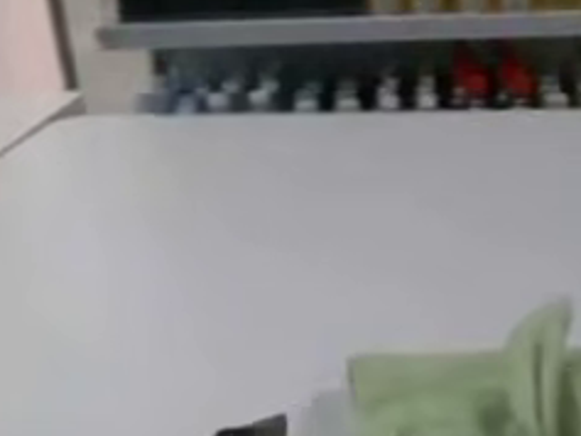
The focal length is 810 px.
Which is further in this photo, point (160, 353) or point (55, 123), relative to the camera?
point (55, 123)

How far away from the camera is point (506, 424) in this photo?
0.776 feet

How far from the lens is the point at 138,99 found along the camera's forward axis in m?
1.499

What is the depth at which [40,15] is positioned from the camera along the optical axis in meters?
2.173

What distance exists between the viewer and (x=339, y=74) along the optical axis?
1614mm

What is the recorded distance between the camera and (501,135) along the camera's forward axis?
0.526 metres

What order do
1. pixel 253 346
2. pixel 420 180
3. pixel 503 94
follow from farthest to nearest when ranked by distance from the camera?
1. pixel 503 94
2. pixel 420 180
3. pixel 253 346

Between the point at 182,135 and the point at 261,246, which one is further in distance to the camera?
the point at 182,135

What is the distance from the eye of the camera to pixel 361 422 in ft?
0.827

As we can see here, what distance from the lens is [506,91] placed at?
137.2 centimetres

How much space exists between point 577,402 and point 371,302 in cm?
11.8

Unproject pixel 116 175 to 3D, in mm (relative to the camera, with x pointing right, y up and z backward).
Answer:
(-103, 26, -507)

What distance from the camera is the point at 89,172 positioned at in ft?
1.692

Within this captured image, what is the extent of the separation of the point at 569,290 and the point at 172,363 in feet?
0.556

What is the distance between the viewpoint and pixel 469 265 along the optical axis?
0.364 m

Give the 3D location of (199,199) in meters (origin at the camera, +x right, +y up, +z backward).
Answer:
(-0.049, 0.010, -0.462)

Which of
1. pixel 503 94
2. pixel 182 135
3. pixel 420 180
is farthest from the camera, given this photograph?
pixel 503 94

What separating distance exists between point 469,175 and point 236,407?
24.1 cm

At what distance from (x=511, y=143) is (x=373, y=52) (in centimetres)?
112.1

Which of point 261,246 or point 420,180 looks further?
point 420,180

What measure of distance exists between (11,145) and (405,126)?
27.1 cm

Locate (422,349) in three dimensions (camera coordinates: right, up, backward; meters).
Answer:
(0.051, -0.050, -0.304)

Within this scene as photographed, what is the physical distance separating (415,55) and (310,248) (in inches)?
49.44
